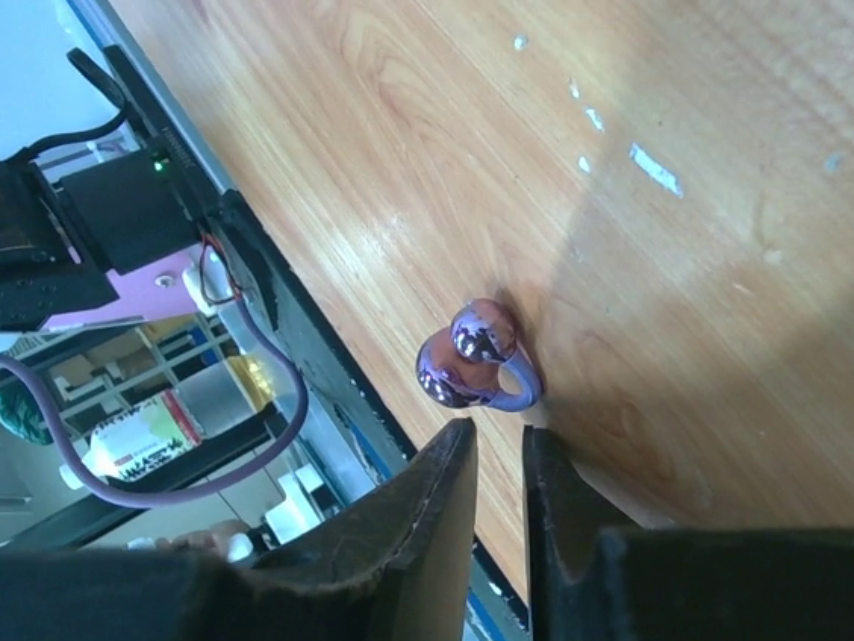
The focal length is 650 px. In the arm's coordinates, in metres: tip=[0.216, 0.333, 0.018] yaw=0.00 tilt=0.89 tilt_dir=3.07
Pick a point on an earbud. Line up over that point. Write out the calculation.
Earbud: pixel (467, 352)
Going straight down, the gripper lands at: (525, 418)
Error right in the picture ~ -0.004 m
Error up in the picture ~ 0.027 m
Picture right, in the arm's axes = (cos(yaw), sin(yaw)) = (cos(0.00), sin(0.00)) = (1.000, 0.000)
Picture up, in the arm's axes = (-sin(yaw), cos(yaw)) = (0.000, 1.000)
Move = error right * picture right + error up * picture up = -0.004 * (1.000, 0.000) + 0.027 * (0.000, 1.000) = (-0.004, 0.027) m
New position = tip + move = (0.216, 0.333) + (-0.004, 0.027) = (0.212, 0.360) m
Length of the move = sqrt((-0.004)**2 + 0.027**2) = 0.027 m
Lined up already (within 0.02 m)? 0.027 >= 0.02, so no
